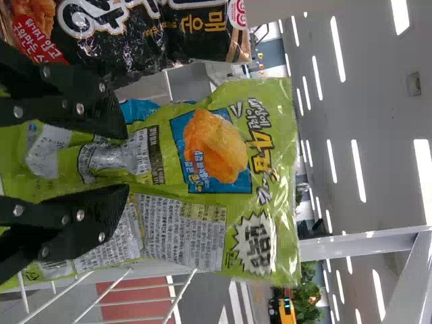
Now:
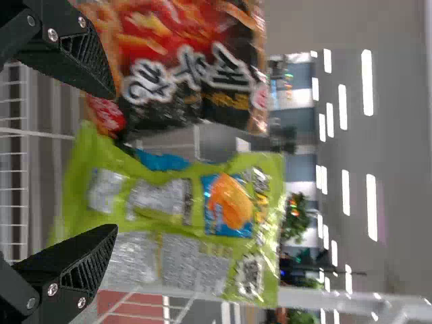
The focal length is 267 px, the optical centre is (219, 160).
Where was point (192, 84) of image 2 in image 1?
[149, 9]
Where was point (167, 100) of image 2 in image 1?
[120, 31]
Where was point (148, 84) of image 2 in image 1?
[93, 10]
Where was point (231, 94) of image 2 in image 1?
[200, 14]
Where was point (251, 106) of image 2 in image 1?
[229, 26]
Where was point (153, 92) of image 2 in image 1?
[101, 21]
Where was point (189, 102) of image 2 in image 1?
[149, 35]
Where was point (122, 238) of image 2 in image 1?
hidden
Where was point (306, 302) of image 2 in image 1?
[326, 250]
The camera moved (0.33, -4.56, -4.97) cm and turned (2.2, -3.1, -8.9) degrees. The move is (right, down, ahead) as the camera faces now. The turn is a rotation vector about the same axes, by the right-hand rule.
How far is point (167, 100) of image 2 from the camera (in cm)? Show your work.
In image 1: (120, 31)
Lens distortion: small
Corrected for the turn = (120, 31) rotated by (-2.2, 3.1, 8.9) degrees = (157, 33)
Shift in y = 33 - 100 = -67 px
Pixels from centre = 33 - 160 = -127 px
Depth = (focal length × move down - pixels from centre × move ahead) / shift = (267 × (-4.56) - (-127) × (-4.97)) / (-67) = (-1217.52 - 631.19) / (-67) = -1848.71 / (-67) = 27.6 cm
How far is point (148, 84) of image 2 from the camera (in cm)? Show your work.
In image 1: (93, 10)
Lens distortion: small
Corrected for the turn = (93, 10) rotated by (-2.2, 3.1, 8.9) degrees = (135, 10)
Shift in y = 10 - 84 = -74 px
Pixels from centre = 10 - 160 = -150 px
Depth = (focal length × move down - pixels from centre × move ahead) / shift = (267 × (-4.56) - (-150) × (-4.97)) / (-74) = (-1217.52 - 745.5) / (-74) = -1963.02 / (-74) = 26.5 cm
